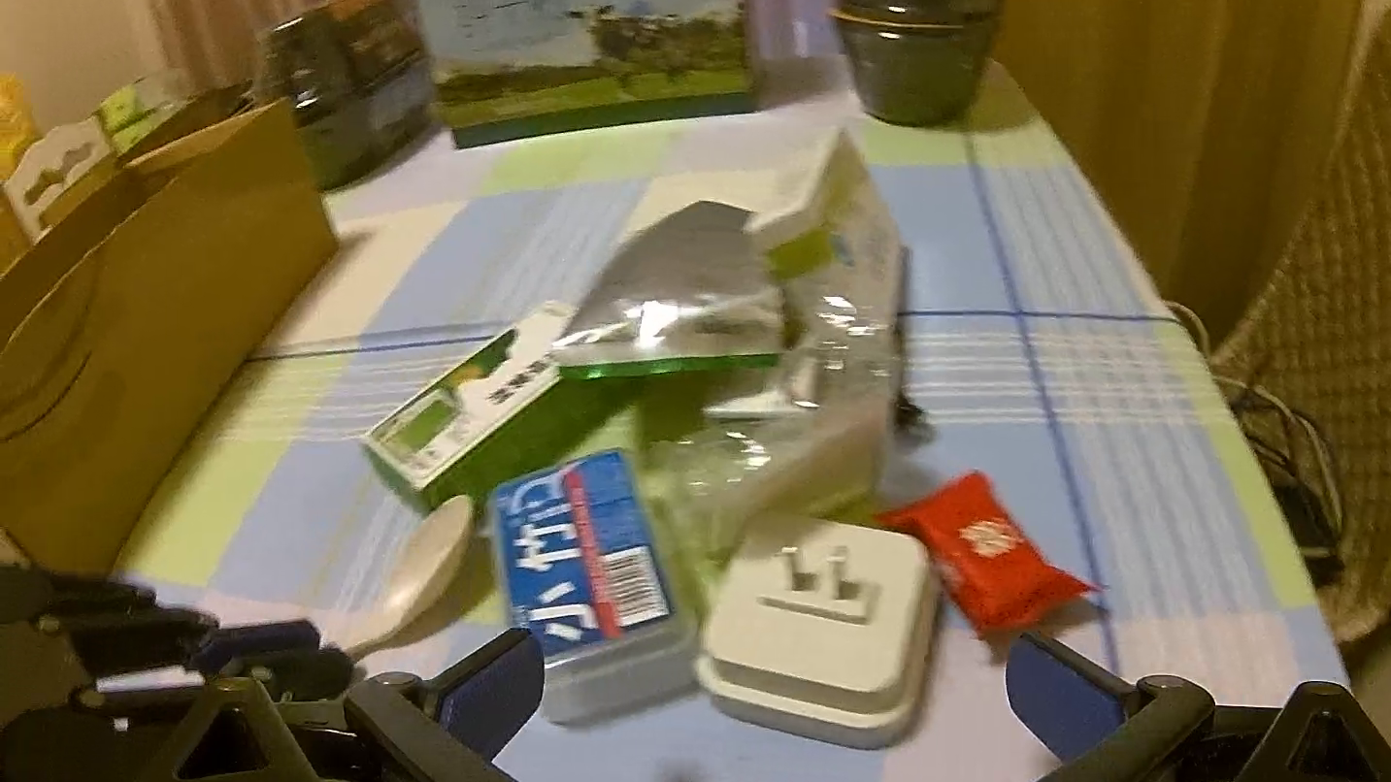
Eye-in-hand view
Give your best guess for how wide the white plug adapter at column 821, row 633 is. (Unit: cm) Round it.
roughly 7 cm
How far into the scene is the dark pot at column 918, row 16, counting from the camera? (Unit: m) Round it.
Roughly 0.43 m.
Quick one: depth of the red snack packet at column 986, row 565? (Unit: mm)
214 mm, roughly.
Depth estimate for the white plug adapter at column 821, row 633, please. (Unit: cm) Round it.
About 20 cm from the camera.
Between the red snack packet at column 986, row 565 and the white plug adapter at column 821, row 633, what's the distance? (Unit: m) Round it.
I'd say 0.06 m.
